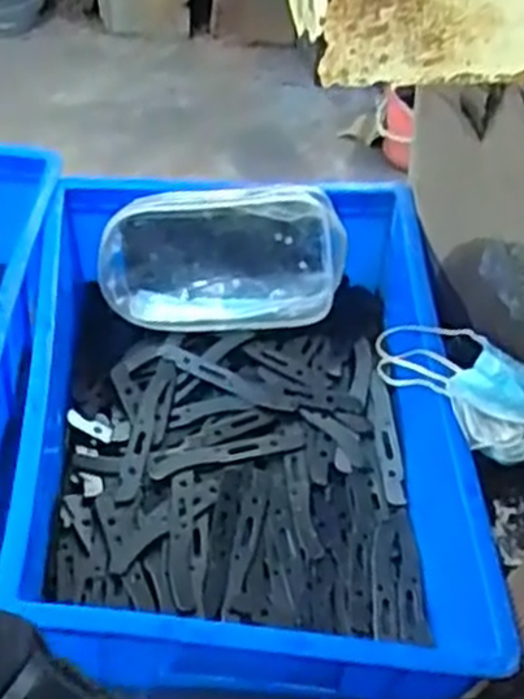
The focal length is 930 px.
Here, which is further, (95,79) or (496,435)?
(95,79)

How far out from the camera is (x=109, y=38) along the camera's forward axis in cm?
210.8

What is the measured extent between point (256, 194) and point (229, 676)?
14.89 inches

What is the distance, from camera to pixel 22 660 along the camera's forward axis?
0.325 m

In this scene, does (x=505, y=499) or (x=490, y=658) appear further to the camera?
(x=505, y=499)

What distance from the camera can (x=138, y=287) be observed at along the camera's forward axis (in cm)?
78.1

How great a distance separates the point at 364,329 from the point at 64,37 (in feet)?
5.063

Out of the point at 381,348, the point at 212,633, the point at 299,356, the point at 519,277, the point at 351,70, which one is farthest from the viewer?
the point at 299,356

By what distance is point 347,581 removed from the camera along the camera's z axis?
2.139ft

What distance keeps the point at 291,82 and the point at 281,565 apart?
63.16 inches

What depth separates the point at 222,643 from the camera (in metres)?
0.516

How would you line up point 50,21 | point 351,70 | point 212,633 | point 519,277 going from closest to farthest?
point 351,70 → point 212,633 → point 519,277 → point 50,21

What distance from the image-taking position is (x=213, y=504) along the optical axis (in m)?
0.679

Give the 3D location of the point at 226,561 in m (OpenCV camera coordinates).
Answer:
(-0.025, 0.152, 0.657)

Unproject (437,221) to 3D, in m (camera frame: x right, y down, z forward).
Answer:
(0.135, -0.098, 0.722)

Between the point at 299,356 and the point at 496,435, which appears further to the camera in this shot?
the point at 299,356

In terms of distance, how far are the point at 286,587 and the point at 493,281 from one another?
25.8 centimetres

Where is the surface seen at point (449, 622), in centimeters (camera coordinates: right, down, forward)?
(11.3, 16.6, 56.5)

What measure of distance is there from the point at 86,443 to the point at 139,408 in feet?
0.166

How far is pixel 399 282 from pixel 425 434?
0.181m

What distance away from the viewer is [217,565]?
65.3 cm

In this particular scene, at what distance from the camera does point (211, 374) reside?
0.749m

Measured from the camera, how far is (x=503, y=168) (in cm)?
61.5
